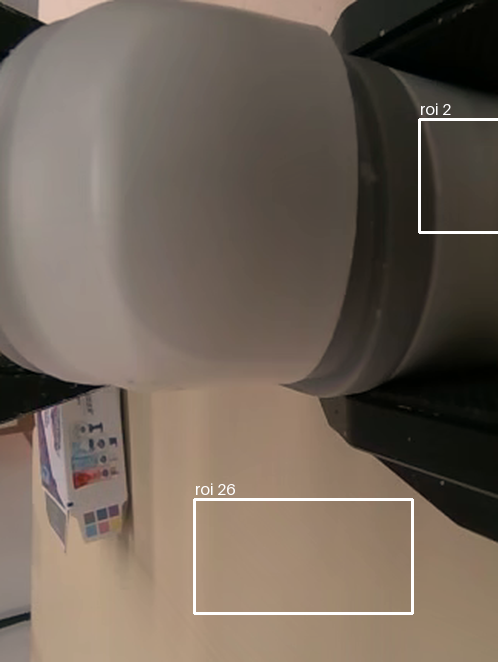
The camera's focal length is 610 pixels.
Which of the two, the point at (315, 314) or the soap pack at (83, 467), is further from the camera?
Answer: The soap pack at (83, 467)
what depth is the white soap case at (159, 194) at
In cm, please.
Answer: About 5.5 cm
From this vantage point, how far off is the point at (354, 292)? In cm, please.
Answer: About 6.2 cm
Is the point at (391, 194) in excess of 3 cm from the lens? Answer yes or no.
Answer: Yes
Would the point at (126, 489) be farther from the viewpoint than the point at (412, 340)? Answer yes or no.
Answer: Yes
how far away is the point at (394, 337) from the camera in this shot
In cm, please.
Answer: About 6.5 cm
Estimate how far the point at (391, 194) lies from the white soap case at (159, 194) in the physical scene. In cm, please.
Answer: About 2.4 cm
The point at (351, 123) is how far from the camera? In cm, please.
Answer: About 5.9 cm
